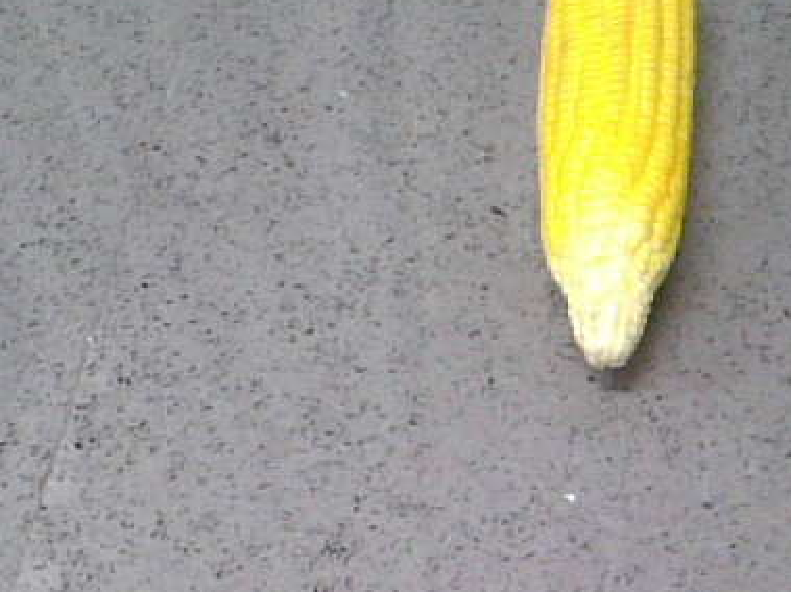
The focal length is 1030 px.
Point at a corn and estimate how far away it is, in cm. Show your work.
Pixel: (616, 61)
Endpoints: (540, 165), (686, 172)
Span in the image = √((686 - 540)² + (172 - 165)²) = 146 px
Real span ≈ 4.4 cm
Distance = focal length · real span / span in the image = 1030 · 4.4 / 146 = 31.0 cm
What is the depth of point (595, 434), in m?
0.30
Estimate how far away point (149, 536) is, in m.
0.28
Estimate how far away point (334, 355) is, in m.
0.32
